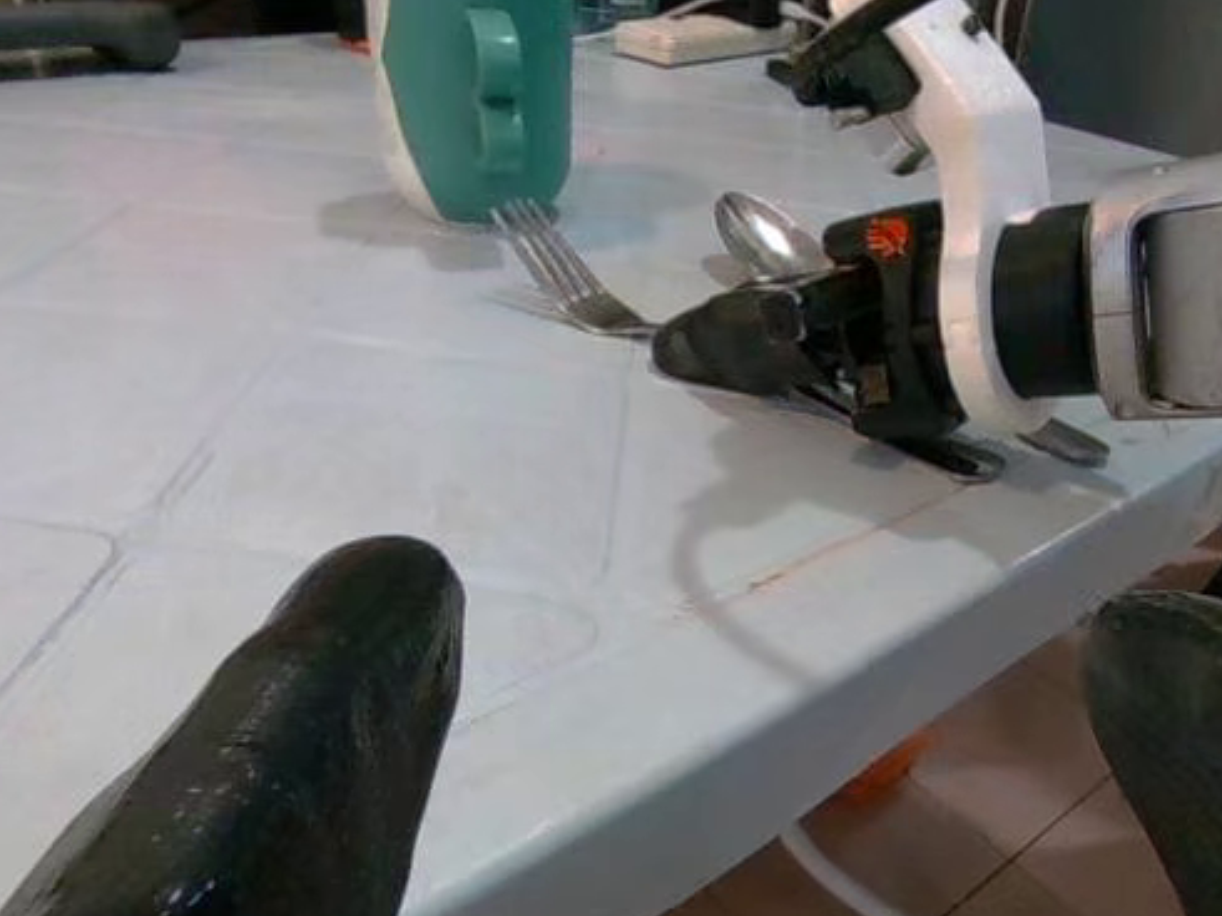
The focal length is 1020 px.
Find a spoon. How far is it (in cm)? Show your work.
Position in the image: (762, 237)
Edges: (746, 265), (787, 218)
Apparent size = sqrt((787 - 746)**2 + (265 - 218)**2) = 62 px
True size ~ 2.3 cm
Distance = focal length * true size / apparent size = 1020 * 2.3 / 62 = 37.8 cm
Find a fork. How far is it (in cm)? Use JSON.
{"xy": [546, 252], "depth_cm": 37.6}
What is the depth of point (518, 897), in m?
0.164
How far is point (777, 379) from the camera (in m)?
0.290
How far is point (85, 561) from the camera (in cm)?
21.7
